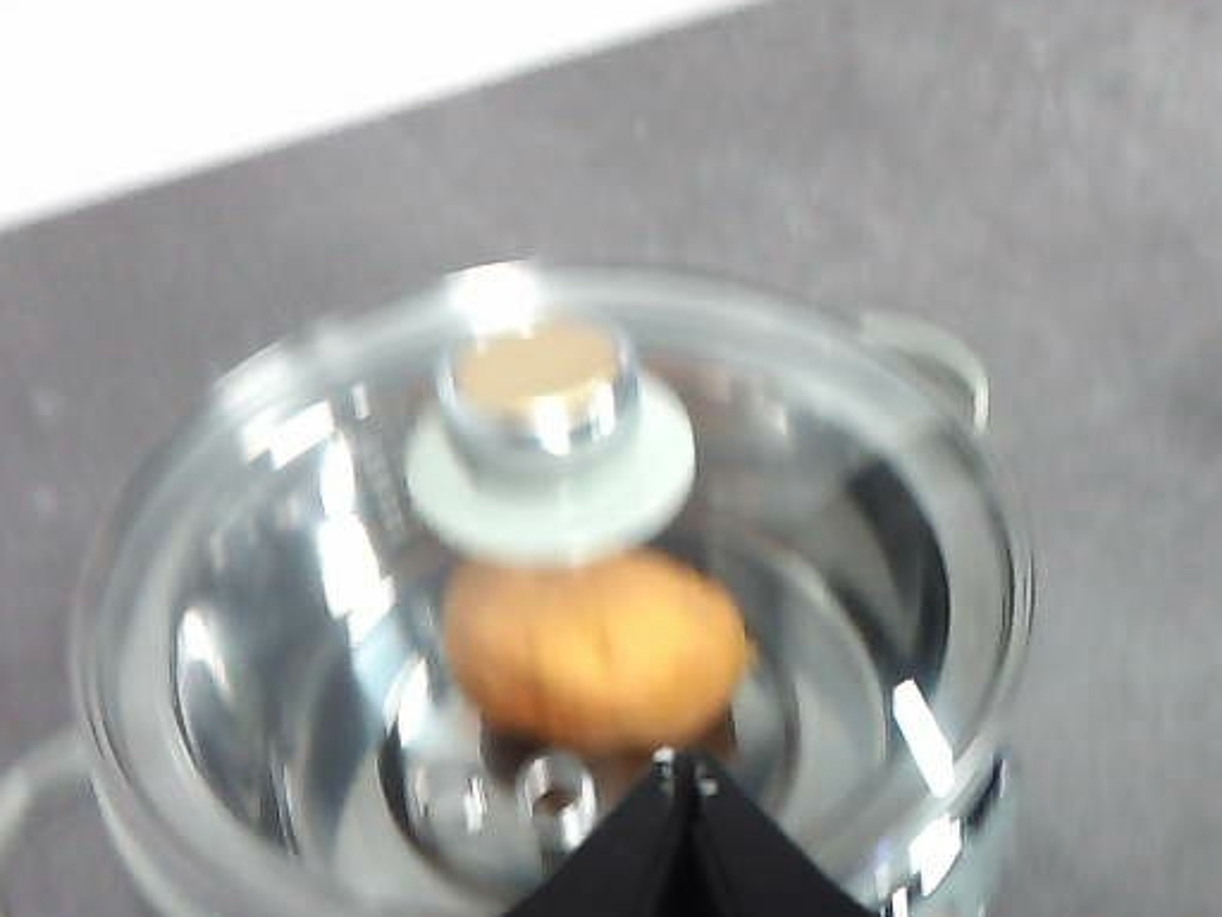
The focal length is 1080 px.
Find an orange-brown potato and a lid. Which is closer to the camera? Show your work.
Orange-brown potato: pixel (597, 648), depth ~ 29.8 cm
Lid: pixel (858, 507), depth ~ 34.4 cm
Depths: 29.8 < 34.4
Closer: orange-brown potato
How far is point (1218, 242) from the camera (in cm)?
59.2
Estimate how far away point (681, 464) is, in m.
0.26
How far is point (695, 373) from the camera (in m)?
0.36
